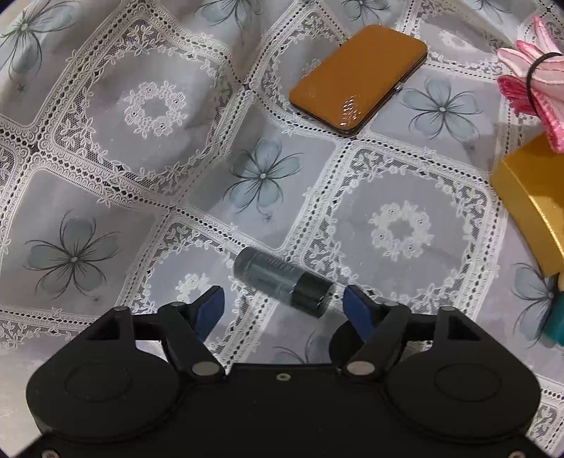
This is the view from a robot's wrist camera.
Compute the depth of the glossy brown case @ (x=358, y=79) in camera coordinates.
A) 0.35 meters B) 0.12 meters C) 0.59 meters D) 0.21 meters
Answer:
D)
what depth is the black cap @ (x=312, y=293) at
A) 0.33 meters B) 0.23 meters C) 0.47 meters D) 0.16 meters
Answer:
D)
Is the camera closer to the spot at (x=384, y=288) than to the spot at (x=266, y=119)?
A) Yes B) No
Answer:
A)
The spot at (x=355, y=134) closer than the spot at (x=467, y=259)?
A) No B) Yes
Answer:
A)
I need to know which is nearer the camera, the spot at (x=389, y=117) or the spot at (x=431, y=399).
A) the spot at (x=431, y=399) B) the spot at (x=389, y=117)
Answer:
A)
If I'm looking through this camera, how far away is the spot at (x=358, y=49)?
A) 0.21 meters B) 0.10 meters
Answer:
A)
